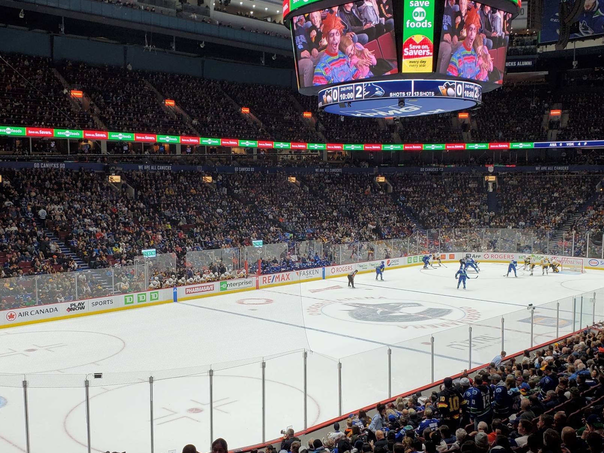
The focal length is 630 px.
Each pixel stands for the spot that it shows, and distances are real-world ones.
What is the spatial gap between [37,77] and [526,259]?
2979cm

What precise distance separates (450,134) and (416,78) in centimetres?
3129

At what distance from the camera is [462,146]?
4702 centimetres

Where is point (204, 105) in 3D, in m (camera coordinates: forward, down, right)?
(42.18, -8.04, -6.48)

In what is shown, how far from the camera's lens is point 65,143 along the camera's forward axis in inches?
1420

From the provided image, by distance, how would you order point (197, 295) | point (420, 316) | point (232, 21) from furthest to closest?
point (232, 21), point (197, 295), point (420, 316)

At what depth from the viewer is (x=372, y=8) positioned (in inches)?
772

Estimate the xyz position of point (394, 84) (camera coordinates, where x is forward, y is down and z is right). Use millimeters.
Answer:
(20216, -4508, 2947)

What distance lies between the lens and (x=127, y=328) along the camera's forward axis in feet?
71.5

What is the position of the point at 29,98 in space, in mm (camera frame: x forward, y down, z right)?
(33171, -6720, -14372)

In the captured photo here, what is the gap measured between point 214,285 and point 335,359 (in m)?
17.7

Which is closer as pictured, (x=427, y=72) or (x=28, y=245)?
(x=427, y=72)

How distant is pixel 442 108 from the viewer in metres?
22.6

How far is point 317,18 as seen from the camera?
20618mm

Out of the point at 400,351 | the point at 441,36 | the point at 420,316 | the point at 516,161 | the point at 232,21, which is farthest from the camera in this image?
the point at 516,161

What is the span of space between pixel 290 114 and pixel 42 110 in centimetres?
1948

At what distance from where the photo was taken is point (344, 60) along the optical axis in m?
20.2

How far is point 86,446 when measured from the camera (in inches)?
441

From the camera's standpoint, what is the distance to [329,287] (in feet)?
104

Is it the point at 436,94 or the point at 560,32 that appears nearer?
the point at 436,94

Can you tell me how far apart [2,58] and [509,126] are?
35419 mm

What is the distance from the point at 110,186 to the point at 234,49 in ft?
50.8

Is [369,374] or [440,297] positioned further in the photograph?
[440,297]
